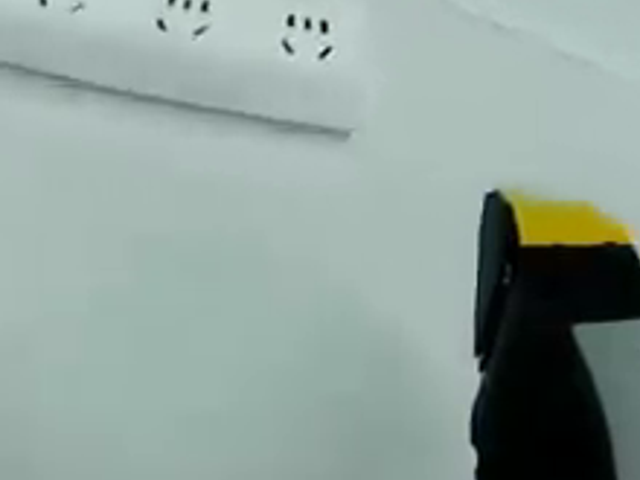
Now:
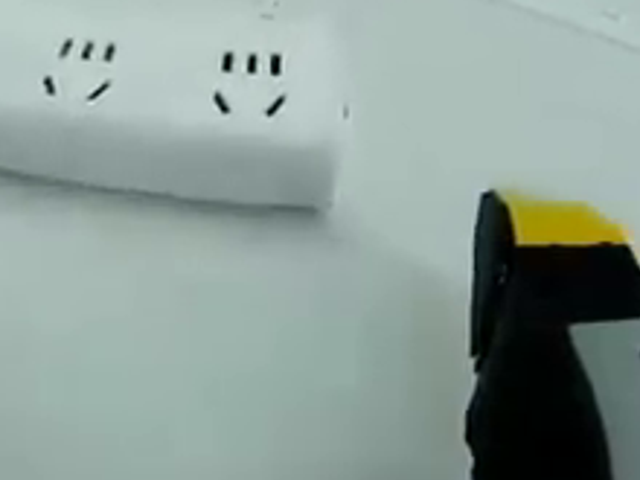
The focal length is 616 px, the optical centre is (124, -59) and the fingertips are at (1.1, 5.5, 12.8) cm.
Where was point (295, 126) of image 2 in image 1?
[339, 67]
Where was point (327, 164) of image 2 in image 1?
[358, 96]
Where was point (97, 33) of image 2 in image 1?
out of view
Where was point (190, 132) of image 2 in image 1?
[258, 62]
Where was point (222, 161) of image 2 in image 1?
[280, 85]
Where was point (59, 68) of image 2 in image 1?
[168, 13]
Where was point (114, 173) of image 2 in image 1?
[185, 89]
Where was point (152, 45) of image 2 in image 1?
[235, 5]
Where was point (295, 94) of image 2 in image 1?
[339, 47]
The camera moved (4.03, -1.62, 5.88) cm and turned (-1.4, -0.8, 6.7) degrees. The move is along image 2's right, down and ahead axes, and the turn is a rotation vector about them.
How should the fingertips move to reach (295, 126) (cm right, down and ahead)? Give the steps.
Same point in image 1: (339, 67)
Lens distortion: large, but it has little effect on this depth
Corrected for the turn = (339, 67) rotated by (1.4, 0.8, -6.7) degrees = (360, 26)
Parallax in y = 26 - 126 = -100 px
Pixels from centre = 26 - (-59) = 85 px
Depth = (focal length * move down - pixels from centre * move ahead) / parallax = (616 * (-1.62) - 85 * 5.88) / (-100) = (-997.92 - 499.8) / (-100) = -1497.72 / (-100) = 15.0 cm
Right of the camera ≈ 4.4 cm
Down from the camera ≈ 4.8 cm
From the fingertips = (right, down, depth) - fingertips = (4.4, 4.8, 15.0) - (1.1, 5.5, 12.8) = (3.3, -0.7, 2.2) cm
Between the fingers? no
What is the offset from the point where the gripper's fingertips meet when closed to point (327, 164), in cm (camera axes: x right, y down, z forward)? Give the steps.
Same point in image 1: (358, 96)
Lens distortion: large, but it has little effect on this depth
Corrected for the turn = (358, 96) rotated by (1.4, 0.8, -6.7) degrees = (382, 52)
Parallax in y = 52 - 164 = -112 px
Pixels from centre = 52 - (-59) = 111 px
Depth = (focal length * move down - pixels from centre * move ahead) / parallax = (616 * (-1.62) - 111 * 5.88) / (-112) = (-997.92 - 652.68) / (-112) = -1650.6 / (-112) = 14.7 cm
Right of the camera ≈ 5.3 cm
Down from the camera ≈ 5.8 cm
From the fingertips = (right, down, depth) - fingertips = (5.3, 5.8, 14.7) - (1.1, 5.5, 12.8) = (4.2, 0.3, 1.9) cm
Between the fingers? no
